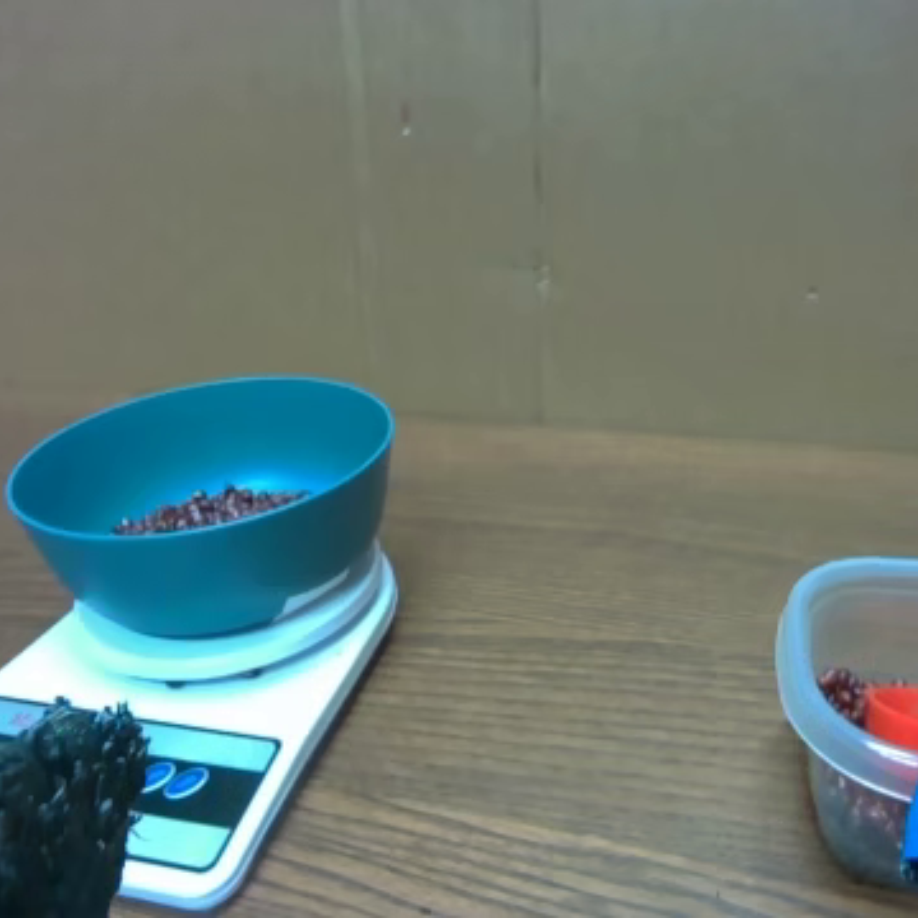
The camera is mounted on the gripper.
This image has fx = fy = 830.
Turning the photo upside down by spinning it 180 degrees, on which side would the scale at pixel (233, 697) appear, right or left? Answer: right
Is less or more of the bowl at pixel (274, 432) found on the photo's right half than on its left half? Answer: less
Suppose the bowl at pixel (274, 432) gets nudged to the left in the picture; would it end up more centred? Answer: no
